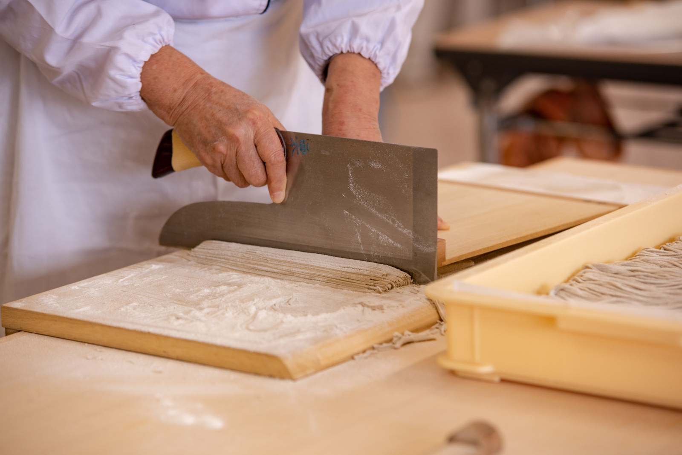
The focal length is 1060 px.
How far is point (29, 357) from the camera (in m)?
1.025
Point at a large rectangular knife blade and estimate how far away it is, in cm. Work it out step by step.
Position in the image: (333, 207)
Edge pixels: (166, 223), (436, 198)
Apparent span = √((436 - 166)² + (223 - 198)²) = 271 px
Actual span ≈ 29.0 cm
Depth = focal length · actual span / apparent span = 1060 · 29.0 / 271 = 113.4 cm
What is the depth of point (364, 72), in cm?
134.8
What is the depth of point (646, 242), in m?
1.134
